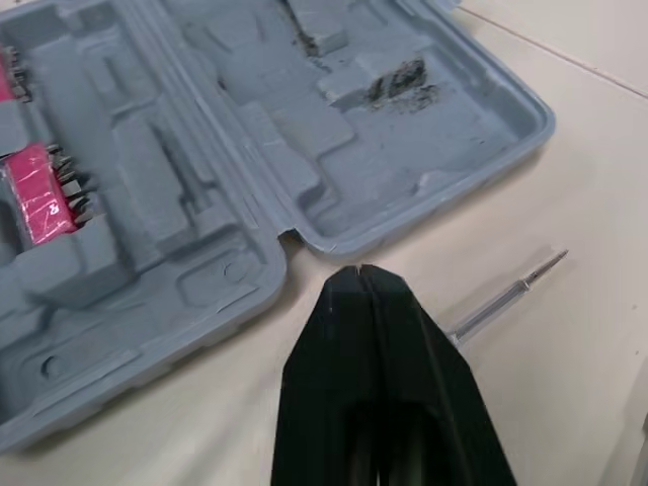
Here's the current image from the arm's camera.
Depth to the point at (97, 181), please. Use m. 0.169m
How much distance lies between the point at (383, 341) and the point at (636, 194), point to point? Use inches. 6.3in
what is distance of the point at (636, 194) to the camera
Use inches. 6.4in
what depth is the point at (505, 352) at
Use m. 0.140m
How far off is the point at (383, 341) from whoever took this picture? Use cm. 6.6cm
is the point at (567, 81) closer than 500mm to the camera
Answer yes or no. yes
